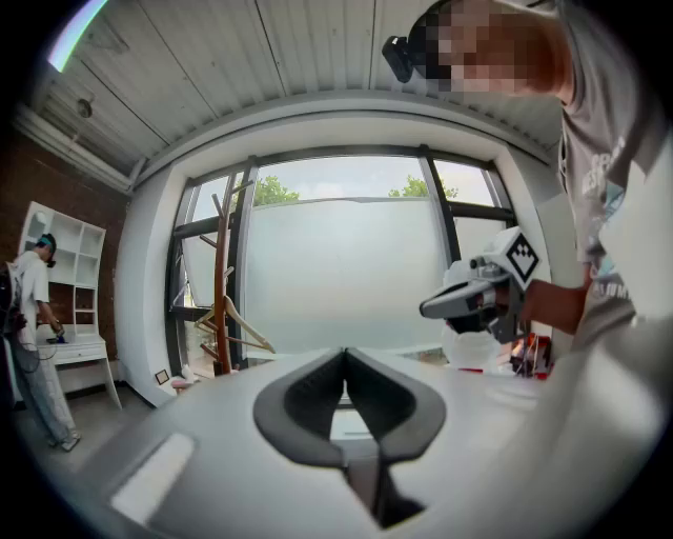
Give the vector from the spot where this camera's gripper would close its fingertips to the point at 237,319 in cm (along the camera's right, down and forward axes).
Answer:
(-34.4, 11.3, 34.7)

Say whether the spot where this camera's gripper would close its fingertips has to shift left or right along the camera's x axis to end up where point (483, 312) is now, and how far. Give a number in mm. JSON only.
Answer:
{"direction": "right", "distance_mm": 226}

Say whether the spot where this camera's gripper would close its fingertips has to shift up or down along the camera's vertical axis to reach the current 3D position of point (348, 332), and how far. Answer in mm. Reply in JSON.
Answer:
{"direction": "down", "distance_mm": 407}

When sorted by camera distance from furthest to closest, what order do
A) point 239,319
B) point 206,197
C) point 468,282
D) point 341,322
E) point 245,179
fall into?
point 206,197
point 245,179
point 341,322
point 239,319
point 468,282

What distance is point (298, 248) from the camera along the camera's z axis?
121.7cm

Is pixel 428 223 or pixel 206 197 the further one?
pixel 206 197

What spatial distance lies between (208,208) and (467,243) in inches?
102.20

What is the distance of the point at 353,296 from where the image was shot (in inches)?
44.97

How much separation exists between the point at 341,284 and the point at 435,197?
3.541ft

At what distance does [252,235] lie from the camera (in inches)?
49.69

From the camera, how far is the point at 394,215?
121.0 cm

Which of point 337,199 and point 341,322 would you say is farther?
point 337,199

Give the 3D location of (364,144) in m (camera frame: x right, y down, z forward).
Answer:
(0.240, -1.194, 1.288)

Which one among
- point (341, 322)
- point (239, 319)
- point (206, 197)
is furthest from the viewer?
point (206, 197)

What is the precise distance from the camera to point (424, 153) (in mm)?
1196

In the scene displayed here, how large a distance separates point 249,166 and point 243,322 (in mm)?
1534

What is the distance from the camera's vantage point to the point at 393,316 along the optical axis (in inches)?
43.52

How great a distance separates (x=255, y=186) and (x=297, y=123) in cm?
70.6

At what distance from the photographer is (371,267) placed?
3.818ft

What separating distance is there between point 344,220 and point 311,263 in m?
0.426

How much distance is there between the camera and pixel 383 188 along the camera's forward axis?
127.5cm

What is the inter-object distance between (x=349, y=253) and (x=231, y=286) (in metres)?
0.949

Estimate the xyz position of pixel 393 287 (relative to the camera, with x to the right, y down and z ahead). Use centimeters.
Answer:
(40.2, 14.0, 113.3)

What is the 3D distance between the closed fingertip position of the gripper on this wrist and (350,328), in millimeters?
1074

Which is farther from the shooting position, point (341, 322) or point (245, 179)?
point (245, 179)

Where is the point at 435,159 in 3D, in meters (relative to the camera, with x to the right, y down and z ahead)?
(0.948, -1.078, 1.236)

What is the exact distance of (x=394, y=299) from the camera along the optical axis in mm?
1121
